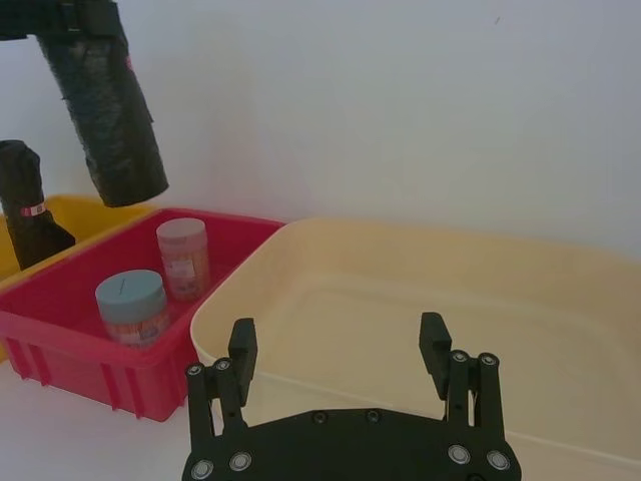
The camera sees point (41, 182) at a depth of 45.0 centimetres.
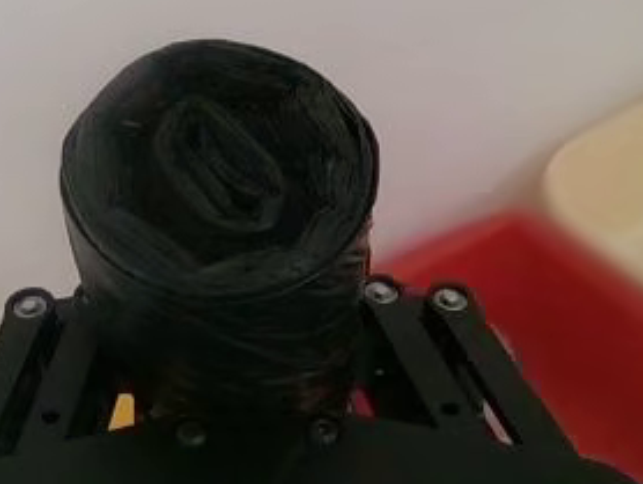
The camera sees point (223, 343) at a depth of 12.5 centimetres.
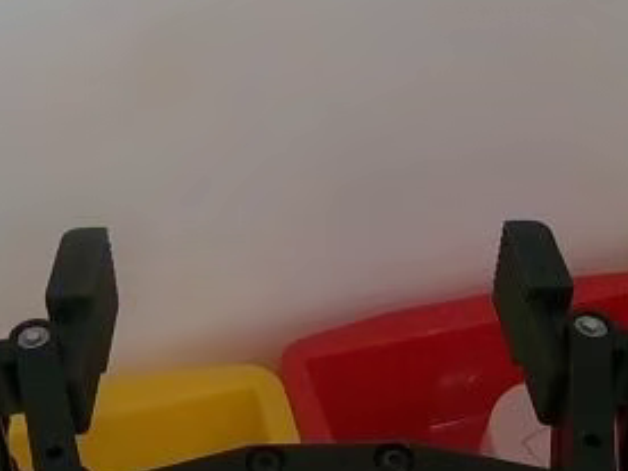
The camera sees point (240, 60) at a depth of 28.5 centimetres.
